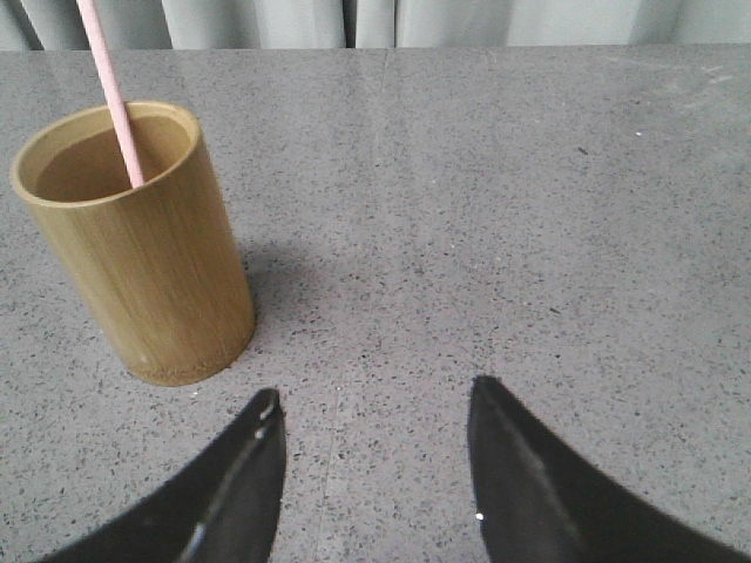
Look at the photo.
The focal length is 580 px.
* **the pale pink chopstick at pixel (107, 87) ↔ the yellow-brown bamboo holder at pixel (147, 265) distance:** 9 cm
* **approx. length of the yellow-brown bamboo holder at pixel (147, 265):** 15 cm
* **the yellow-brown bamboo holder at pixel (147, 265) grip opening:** 8 cm
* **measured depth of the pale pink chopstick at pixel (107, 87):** 27 cm
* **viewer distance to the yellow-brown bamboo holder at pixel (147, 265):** 25 cm
